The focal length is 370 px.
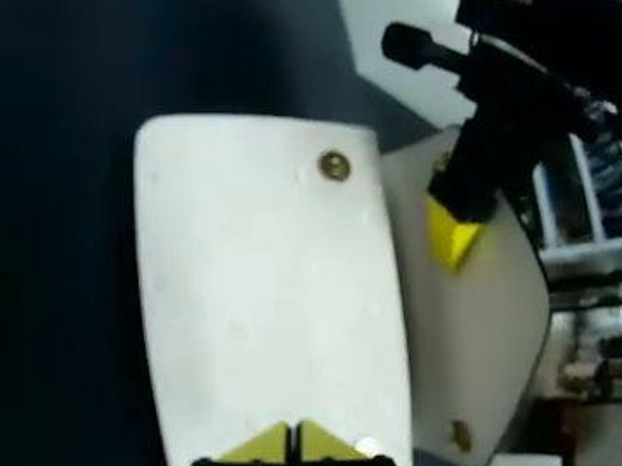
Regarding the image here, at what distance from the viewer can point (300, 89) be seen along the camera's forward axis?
0.336 meters

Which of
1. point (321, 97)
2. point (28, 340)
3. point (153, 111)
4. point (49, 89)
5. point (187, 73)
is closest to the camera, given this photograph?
point (28, 340)

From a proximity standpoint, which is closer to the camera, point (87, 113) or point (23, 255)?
point (23, 255)

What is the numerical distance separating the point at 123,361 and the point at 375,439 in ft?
0.474

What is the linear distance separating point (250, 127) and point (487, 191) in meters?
0.124

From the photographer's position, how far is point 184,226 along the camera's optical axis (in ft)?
0.531

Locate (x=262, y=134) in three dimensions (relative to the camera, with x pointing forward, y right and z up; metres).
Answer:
(0.192, -0.025, 0.053)

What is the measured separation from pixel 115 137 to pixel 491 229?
215mm

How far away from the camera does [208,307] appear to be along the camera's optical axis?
15.7 centimetres

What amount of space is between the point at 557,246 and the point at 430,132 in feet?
7.076

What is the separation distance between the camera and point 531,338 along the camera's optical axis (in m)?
0.144

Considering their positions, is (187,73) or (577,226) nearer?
(187,73)

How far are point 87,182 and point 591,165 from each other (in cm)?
268.5

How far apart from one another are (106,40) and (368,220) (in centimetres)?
21.4

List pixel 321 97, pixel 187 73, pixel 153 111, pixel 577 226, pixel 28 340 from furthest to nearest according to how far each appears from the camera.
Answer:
pixel 577 226 → pixel 321 97 → pixel 187 73 → pixel 153 111 → pixel 28 340

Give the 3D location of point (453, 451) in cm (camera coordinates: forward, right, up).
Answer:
(18.3, 8.9, -12.8)

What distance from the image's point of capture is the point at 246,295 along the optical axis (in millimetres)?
166

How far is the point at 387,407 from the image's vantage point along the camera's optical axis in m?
0.184

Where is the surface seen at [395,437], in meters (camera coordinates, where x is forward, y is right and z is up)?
(0.183, 0.050, -0.115)

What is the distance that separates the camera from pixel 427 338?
207 millimetres

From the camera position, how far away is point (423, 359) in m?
0.209

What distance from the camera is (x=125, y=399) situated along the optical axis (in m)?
0.166
